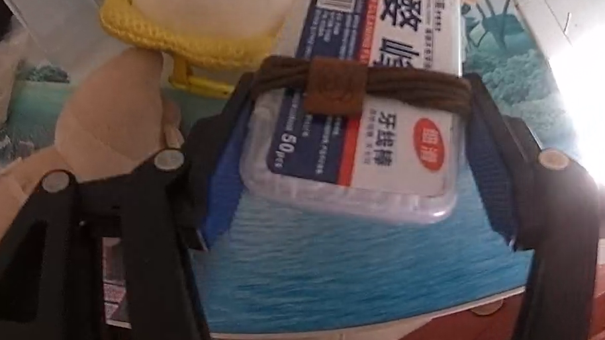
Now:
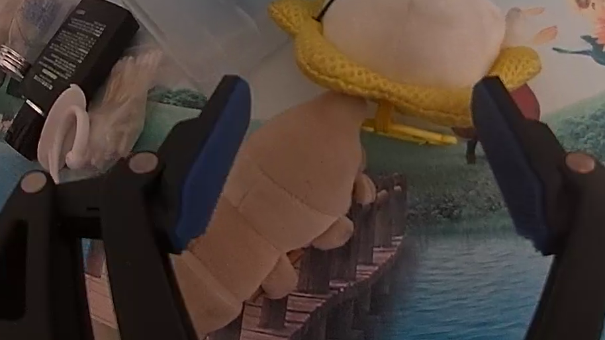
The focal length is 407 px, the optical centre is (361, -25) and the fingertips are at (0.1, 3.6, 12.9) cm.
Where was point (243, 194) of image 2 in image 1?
[63, 140]
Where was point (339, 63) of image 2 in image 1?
[127, 17]
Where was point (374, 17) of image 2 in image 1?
out of view
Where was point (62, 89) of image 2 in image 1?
out of view
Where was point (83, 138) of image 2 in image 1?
out of view
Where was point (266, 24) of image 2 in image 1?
out of view
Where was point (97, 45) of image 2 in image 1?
out of view
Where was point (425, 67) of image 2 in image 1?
[205, 19]
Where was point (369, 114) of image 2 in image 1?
[168, 68]
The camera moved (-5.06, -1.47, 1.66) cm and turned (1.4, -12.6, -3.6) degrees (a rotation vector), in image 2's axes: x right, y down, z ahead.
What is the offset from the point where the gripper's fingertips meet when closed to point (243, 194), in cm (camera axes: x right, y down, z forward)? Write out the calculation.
Same point in image 1: (63, 140)
Lens distortion: too large to triangulate
Depth by eye: about 12.2 cm
Right of the camera: about -4.1 cm
Down from the camera: about 7.6 cm
From the fingertips = (right, down, depth) - fingertips = (-4.1, 7.6, 12.2) - (0.1, 3.6, 12.9) = (-4.2, 4.0, -0.7) cm
If I closed now, would that point be between the fingertips? no
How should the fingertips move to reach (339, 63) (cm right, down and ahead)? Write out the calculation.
Same point in image 1: (127, 17)
Lens distortion: too large to triangulate
Depth by eye: about 14.3 cm
Right of the camera = (x - centre x) * depth / focal length = (339 - 361) * 14.3 / 407 = -0.8 cm
Down from the camera = (y - centre y) * depth / focal length = (63 - (-25)) * 14.3 / 407 = 3.1 cm
From the fingertips = (right, down, depth) - fingertips = (-0.8, 3.1, 14.3) - (0.1, 3.6, 12.9) = (-0.9, -0.5, 1.4) cm
If I closed now, would that point be between the fingertips? maybe
